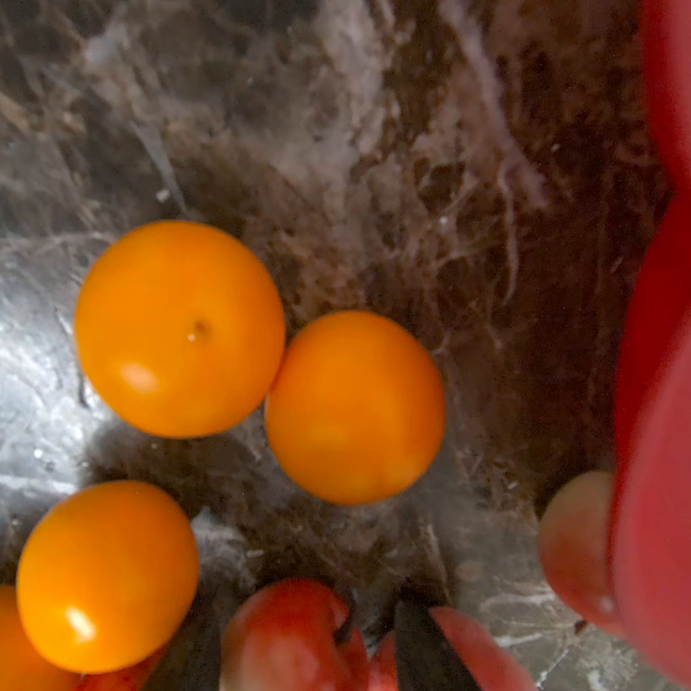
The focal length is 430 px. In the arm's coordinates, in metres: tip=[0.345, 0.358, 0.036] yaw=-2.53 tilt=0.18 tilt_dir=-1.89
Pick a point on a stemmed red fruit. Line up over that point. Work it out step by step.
Stemmed red fruit: pixel (293, 687)
Going straight down, the gripper lands at: (309, 631)
Error right in the picture: about -0.004 m
Error up in the picture: about -0.001 m
Picture right, in the arm's axes = (cos(yaw), sin(yaw)) = (cos(-2.53), sin(-2.53)) = (-0.819, -0.574)
Picture up, in the arm's axes = (-sin(yaw), cos(yaw)) = (0.574, -0.819)
Move = error right * picture right + error up * picture up = -0.004 * (-0.819, -0.574) + (-0.001) * (0.574, -0.819) = (0.003, 0.003) m
Goal = tip + move = (0.345, 0.358) + (0.003, 0.003) = (0.348, 0.361) m
Length of the move = sqrt(0.003^2 + 0.003^2) = 0.004 m
Lined up before the move (within 0.02 m)? 0.004 < 0.02, so yes
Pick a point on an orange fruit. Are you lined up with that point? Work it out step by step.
Orange fruit: pixel (181, 328)
Going straight down, the gripper lands at: (309, 631)
Error right in the picture: about -0.020 m
Error up in the picture: about 0.066 m
Picture right, in the arm's axes = (cos(yaw), sin(yaw)) = (cos(-2.53), sin(-2.53)) = (-0.819, -0.574)
Picture up, in the arm's axes = (-sin(yaw), cos(yaw)) = (0.574, -0.819)
Move = error right * picture right + error up * picture up = -0.020 * (-0.819, -0.574) + 0.066 * (0.574, -0.819) = (0.054, -0.043) m
Goal = tip + move = (0.345, 0.358) + (0.054, -0.043) = (0.399, 0.315) m
Length of the move = sqrt(0.054^2 + (-0.043)^2) = 0.069 m
Lined up (within 0.02 m)? 0.069 >= 0.02, so no
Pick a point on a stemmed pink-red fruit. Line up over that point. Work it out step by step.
Stemmed pink-red fruit: pixel (572, 539)
Going straight down, the gripper lands at: (309, 631)
Error right in the picture: about 0.063 m
Error up in the picture: about 0.015 m
Picture right, in the arm's axes = (cos(yaw), sin(yaw)) = (cos(-2.53), sin(-2.53)) = (-0.819, -0.574)
Picture up, in the arm's axes = (-sin(yaw), cos(yaw)) = (0.574, -0.819)
Move = error right * picture right + error up * picture up = 0.063 * (-0.819, -0.574) + 0.015 * (0.574, -0.819) = (-0.043, -0.048) m
Goal = tip + move = (0.345, 0.358) + (-0.043, -0.048) = (0.302, 0.310) m
Length of the move = sqrt((-0.043)^2 + (-0.048)^2) = 0.064 m
Lined up before the move (within 0.02 m)? 0.064 >= 0.02, so no
